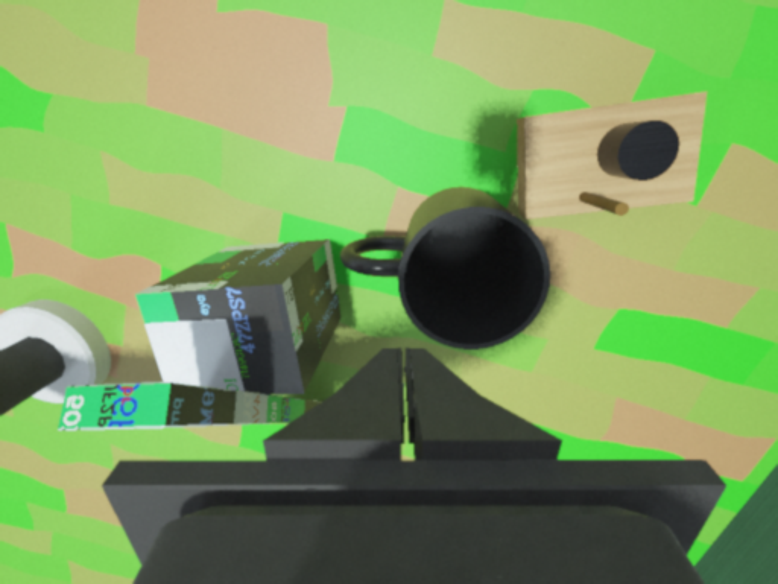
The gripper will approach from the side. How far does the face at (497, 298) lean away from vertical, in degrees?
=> 0
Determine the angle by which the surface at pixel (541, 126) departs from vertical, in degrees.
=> 90
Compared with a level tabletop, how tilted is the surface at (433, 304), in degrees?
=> 90
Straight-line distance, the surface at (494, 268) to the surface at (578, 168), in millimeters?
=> 83
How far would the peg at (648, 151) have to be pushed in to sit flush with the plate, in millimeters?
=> 28
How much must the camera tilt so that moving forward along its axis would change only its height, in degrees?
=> 21
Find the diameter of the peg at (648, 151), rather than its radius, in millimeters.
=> 30
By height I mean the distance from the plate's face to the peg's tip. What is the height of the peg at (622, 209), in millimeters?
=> 51
